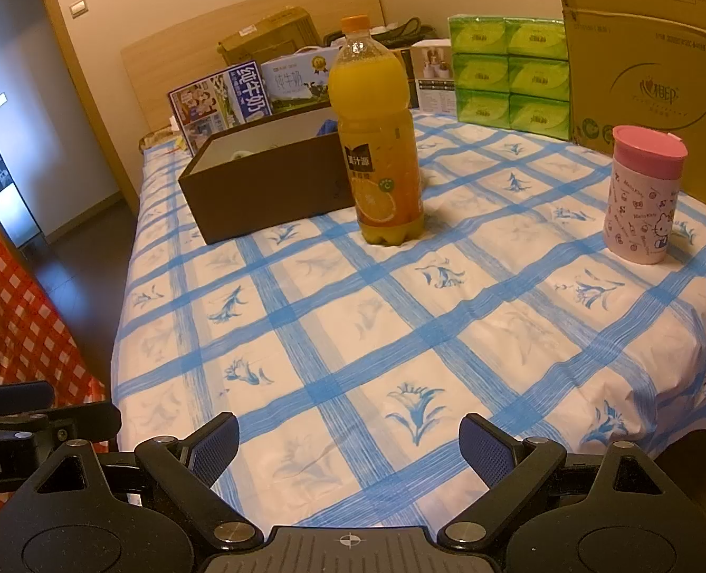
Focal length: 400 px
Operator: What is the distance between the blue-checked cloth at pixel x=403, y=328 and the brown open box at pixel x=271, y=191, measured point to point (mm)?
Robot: 301 millimetres.
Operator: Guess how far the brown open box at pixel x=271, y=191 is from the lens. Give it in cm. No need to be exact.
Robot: 55 centimetres.
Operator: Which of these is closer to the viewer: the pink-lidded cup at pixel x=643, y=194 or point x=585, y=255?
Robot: The pink-lidded cup at pixel x=643, y=194.
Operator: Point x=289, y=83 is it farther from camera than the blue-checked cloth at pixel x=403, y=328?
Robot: Yes.
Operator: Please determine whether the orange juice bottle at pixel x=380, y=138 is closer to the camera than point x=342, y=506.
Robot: No.
